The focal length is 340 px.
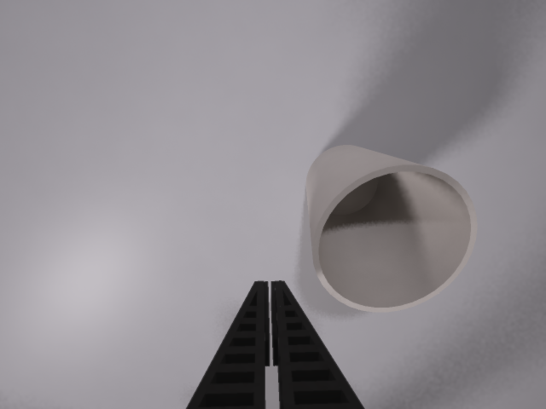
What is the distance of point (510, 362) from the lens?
328mm

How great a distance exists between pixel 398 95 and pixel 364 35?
4.5 cm

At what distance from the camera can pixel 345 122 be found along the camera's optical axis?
0.750 feet

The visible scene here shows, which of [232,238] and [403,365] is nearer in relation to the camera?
[232,238]

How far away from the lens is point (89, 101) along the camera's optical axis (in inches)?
8.39

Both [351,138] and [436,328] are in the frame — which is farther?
[436,328]

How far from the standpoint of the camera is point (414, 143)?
0.779 ft

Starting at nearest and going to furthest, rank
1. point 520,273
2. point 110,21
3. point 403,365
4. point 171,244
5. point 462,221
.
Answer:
point 462,221
point 110,21
point 171,244
point 520,273
point 403,365

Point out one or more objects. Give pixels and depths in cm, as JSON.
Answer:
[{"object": "cup", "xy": [386, 228], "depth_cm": 22.0}]

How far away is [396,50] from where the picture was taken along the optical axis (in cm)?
21.3

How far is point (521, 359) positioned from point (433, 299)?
5.05 inches

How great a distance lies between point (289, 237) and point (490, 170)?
0.516ft

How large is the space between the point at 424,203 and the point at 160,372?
0.877ft

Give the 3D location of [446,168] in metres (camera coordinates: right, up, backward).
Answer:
(0.127, 0.027, -0.246)

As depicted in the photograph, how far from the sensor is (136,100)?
21.5cm

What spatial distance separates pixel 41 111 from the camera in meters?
0.213

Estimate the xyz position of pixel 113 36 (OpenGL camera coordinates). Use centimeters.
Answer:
(-9.5, 10.1, -20.0)

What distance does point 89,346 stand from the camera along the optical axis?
0.941 ft
